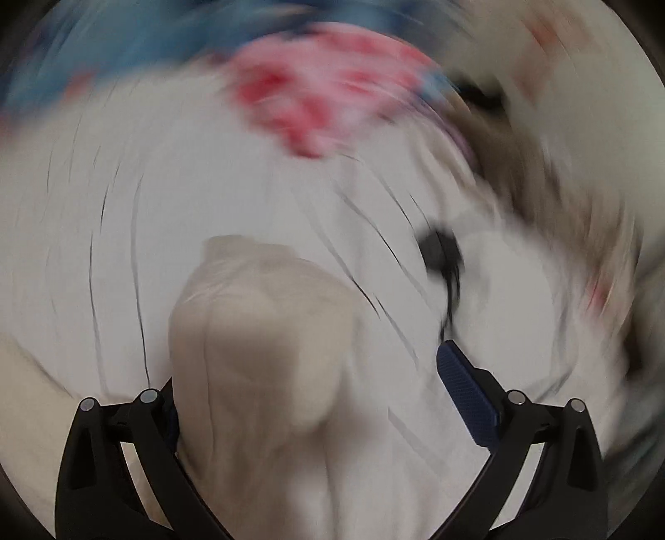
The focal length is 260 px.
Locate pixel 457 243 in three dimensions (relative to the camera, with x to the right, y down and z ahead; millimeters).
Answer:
(194, -41, 354)

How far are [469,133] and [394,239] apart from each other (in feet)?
1.193

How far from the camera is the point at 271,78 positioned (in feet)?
1.026

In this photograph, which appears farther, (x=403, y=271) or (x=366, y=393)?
(x=403, y=271)

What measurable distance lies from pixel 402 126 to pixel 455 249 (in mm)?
290

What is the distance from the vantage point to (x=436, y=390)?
24.2 cm

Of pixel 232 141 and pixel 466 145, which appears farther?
pixel 466 145

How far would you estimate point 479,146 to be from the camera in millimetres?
428

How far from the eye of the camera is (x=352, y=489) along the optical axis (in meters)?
0.164

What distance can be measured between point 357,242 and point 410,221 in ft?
0.341

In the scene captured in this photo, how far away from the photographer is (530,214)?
38.3 centimetres

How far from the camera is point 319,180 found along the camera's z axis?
349mm

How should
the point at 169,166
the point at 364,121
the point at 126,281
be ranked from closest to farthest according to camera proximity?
1. the point at 126,281
2. the point at 169,166
3. the point at 364,121

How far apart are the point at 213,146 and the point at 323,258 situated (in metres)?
0.232

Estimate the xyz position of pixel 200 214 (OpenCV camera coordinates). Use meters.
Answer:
(-0.150, -0.065, 0.264)

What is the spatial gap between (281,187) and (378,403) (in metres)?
0.277

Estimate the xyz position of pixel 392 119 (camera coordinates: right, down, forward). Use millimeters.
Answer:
(120, -290, 419)

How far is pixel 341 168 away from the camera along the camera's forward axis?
0.372 meters

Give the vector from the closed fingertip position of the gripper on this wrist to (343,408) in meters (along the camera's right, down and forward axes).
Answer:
(0.011, 0.088, 0.076)

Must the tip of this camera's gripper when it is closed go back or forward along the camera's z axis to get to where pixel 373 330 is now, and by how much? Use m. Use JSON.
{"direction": "forward", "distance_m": 0.129}

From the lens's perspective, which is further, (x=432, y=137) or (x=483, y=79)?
(x=483, y=79)

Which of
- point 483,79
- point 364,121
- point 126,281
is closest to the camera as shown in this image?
point 126,281

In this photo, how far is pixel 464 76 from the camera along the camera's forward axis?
789mm

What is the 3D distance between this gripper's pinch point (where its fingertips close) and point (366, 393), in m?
0.126

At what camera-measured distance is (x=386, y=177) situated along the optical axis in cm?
38.9

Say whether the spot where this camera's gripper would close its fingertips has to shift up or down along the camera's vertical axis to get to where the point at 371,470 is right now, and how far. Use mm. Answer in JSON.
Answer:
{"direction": "down", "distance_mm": 148}

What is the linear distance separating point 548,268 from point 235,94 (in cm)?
67.2
